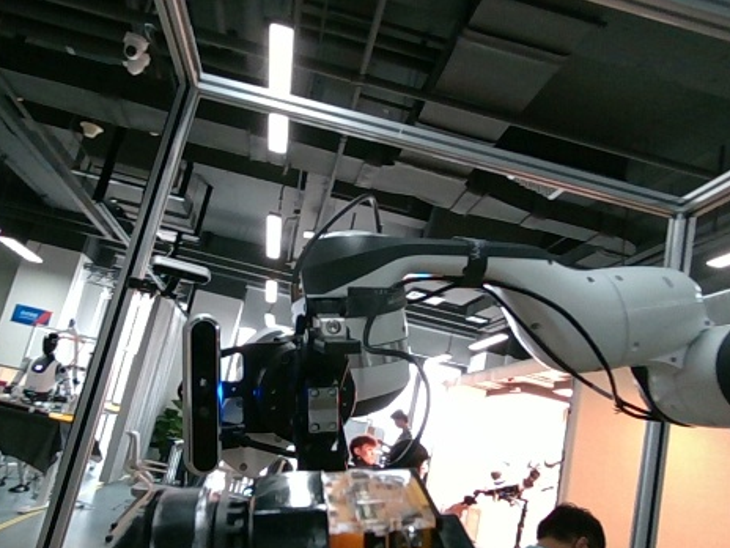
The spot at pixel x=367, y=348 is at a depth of 20.2 in.
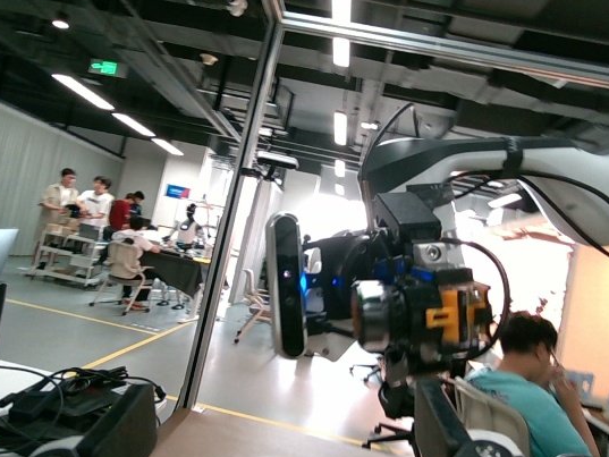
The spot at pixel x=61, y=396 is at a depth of 39.1 in.
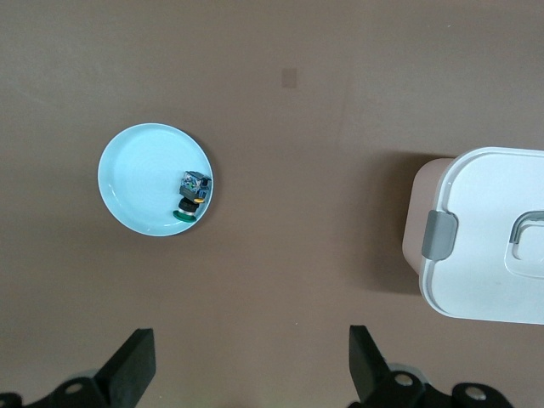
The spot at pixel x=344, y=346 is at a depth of 24.8 in.
